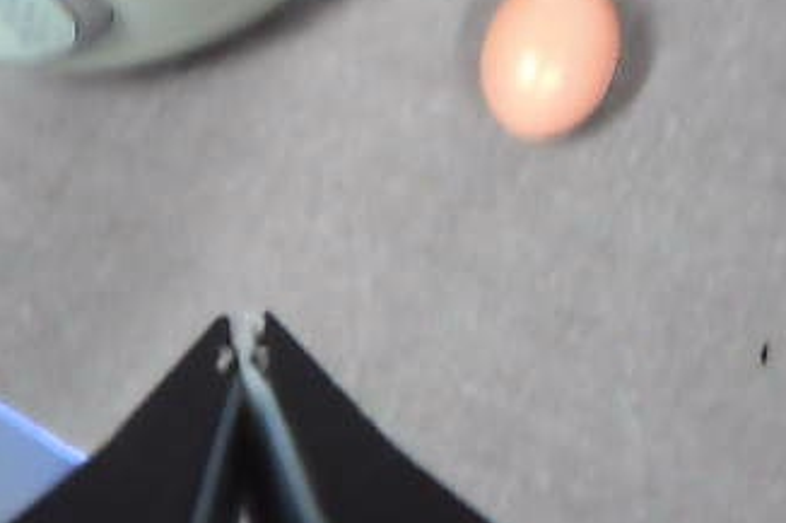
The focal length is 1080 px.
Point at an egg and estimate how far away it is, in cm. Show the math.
Position in the image: (555, 34)
Opposite edges: (487, 33), (610, 74)
Apparent span = √((610 − 487)² + (74 − 33)²) = 130 px
Physical span ≈ 4.2 cm
Distance from the camera = focal length × physical span ÷ apparent span = 1080 × 4.2 ÷ 130 = 34.9 cm
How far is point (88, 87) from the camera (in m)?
0.449
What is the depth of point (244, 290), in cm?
38.9
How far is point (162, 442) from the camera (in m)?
0.096
